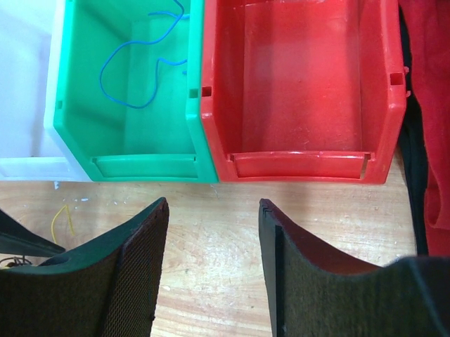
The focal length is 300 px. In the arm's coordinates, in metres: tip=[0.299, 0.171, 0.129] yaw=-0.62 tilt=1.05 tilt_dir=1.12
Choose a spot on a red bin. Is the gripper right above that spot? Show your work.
Red bin: at (302, 108)
Going straight down, the gripper lands at: (258, 209)
Offset right in the image ≈ 0.039 m
Offset up in the image ≈ 0.086 m
Image right, in the arm's axes = (cos(yaw), sin(yaw)) = (cos(-0.62), sin(-0.62)) = (0.814, -0.581)
Image up, in the arm's axes = (-sin(yaw), cos(yaw)) = (0.581, 0.814)
Move = offset right × image right + offset up × image up = 0.039 × (0.814, -0.581) + 0.086 × (0.581, 0.814) = (0.082, 0.047) m
Goal = tip + move = (0.299, 0.171) + (0.082, 0.047) = (0.381, 0.218) m
Length of the move = √(0.082² + 0.047²) = 0.095 m
Lined up (within 0.02 m)? 0.095 ≥ 0.02, so no
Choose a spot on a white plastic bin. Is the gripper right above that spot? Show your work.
White plastic bin: at (0, 91)
Going straight down, the gripper lands at: (258, 209)
Offset right in the image ≈ -0.254 m
Offset up in the image ≈ 0.118 m
Image right, in the arm's axes = (cos(yaw), sin(yaw)) = (cos(-0.62), sin(-0.62)) = (0.814, -0.581)
Image up, in the arm's axes = (-sin(yaw), cos(yaw)) = (0.581, 0.814)
Move = offset right × image right + offset up × image up = -0.254 × (0.814, -0.581) + 0.118 × (0.581, 0.814) = (-0.138, 0.244) m
Goal = tip + move = (0.299, 0.171) + (-0.138, 0.244) = (0.161, 0.415) m
Length of the move = √((-0.138)² + 0.244²) = 0.280 m
Lined up (within 0.02 m)? 0.280 ≥ 0.02, so no
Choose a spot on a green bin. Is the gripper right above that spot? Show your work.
Green bin: at (131, 144)
Going straight down, the gripper lands at: (258, 209)
Offset right in the image ≈ -0.126 m
Offset up in the image ≈ 0.065 m
Image right, in the arm's axes = (cos(yaw), sin(yaw)) = (cos(-0.62), sin(-0.62)) = (0.814, -0.581)
Image up, in the arm's axes = (-sin(yaw), cos(yaw)) = (0.581, 0.814)
Move = offset right × image right + offset up × image up = -0.126 × (0.814, -0.581) + 0.065 × (0.581, 0.814) = (-0.065, 0.126) m
Goal = tip + move = (0.299, 0.171) + (-0.065, 0.126) = (0.234, 0.297) m
Length of the move = √((-0.065)² + 0.126²) = 0.142 m
Lined up (within 0.02 m)? 0.142 ≥ 0.02, so no
